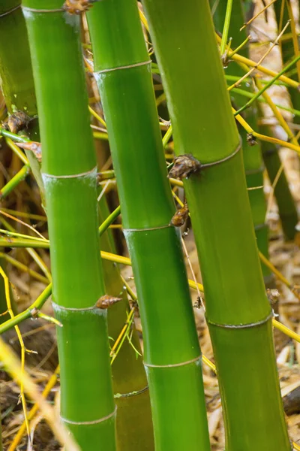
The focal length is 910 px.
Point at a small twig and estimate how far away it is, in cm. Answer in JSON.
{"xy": [261, 61], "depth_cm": 133.7}
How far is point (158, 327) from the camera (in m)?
1.128
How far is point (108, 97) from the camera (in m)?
1.070
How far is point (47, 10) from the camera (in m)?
0.963
